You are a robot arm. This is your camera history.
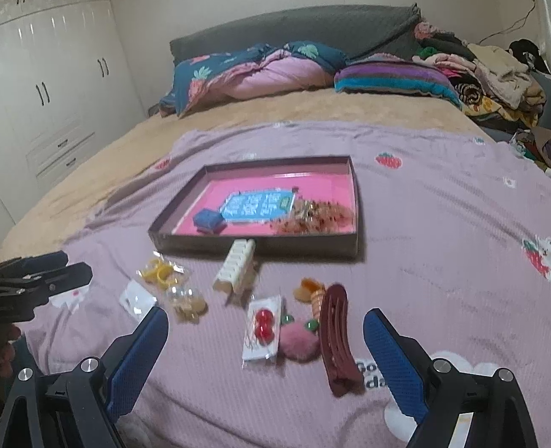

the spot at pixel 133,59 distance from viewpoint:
2.14 meters
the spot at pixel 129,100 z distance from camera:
2.33 meters
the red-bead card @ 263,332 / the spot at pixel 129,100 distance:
3.05 meters
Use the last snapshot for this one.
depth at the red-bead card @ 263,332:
0.22 meters
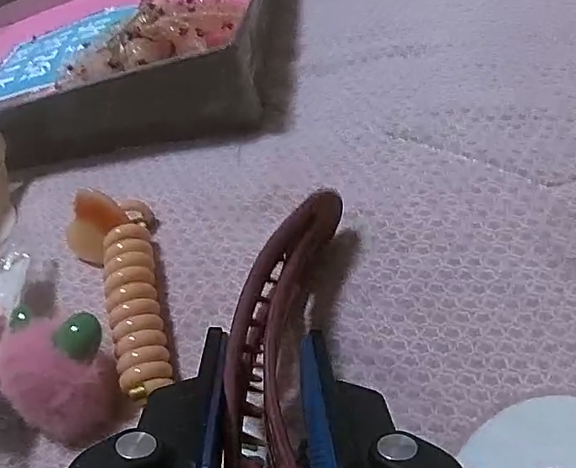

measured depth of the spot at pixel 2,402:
0.14 meters
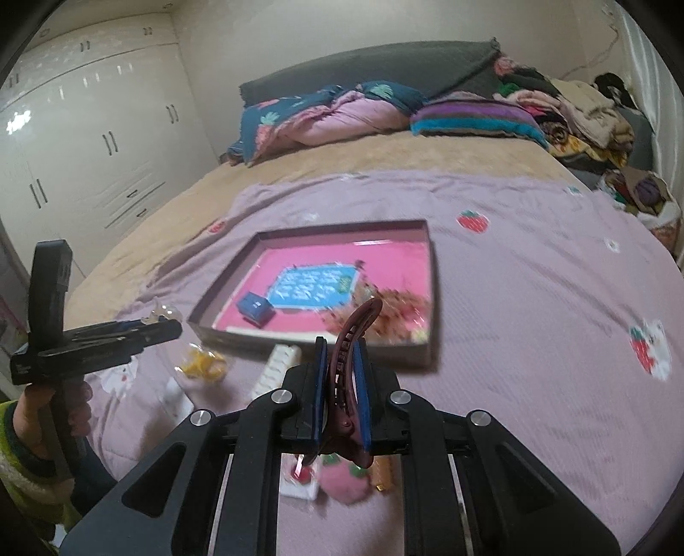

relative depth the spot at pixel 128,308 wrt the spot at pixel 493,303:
0.17 meters
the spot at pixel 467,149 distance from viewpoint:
0.75 meters
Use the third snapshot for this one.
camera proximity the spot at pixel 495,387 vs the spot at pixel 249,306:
the spot at pixel 495,387
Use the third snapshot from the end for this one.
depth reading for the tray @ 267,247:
0.32 meters
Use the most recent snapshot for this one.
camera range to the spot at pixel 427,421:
0.06 meters
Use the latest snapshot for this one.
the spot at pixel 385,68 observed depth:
1.41 meters
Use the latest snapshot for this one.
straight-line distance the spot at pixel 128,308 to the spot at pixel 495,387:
0.65 meters
